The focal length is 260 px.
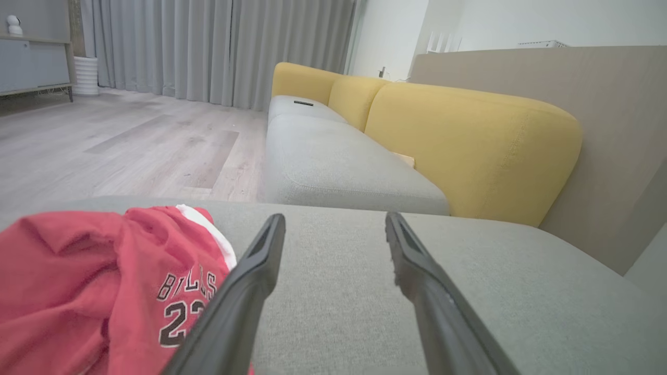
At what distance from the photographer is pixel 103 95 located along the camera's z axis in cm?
256.6

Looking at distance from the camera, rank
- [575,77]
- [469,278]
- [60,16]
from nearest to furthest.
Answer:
[469,278]
[575,77]
[60,16]

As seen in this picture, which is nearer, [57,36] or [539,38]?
[539,38]

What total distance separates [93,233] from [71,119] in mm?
2407

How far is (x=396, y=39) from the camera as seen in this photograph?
2.084 meters

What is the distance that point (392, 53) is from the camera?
2137 millimetres

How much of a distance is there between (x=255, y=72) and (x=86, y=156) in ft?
8.342

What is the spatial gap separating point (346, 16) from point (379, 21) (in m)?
1.096

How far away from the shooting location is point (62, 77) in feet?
6.483

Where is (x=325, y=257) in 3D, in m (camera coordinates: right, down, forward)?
(-0.011, 0.078, 0.343)

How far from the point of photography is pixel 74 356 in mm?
126

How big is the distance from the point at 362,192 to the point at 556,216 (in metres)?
0.683

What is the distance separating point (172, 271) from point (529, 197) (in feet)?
3.121

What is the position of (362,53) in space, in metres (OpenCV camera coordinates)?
(0.329, -1.651, 2.869)

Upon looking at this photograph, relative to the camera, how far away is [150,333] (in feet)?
0.456

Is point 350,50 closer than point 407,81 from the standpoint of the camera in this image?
No

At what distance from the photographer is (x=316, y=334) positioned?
24.0cm

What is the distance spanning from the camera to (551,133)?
0.702m

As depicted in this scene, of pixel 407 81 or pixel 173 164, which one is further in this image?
pixel 407 81

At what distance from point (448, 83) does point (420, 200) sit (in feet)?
3.365

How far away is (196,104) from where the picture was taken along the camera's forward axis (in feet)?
10.124

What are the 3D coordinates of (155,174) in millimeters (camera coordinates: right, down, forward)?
(-887, -121, 1248)

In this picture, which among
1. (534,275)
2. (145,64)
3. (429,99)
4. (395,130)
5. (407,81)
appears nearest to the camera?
(534,275)
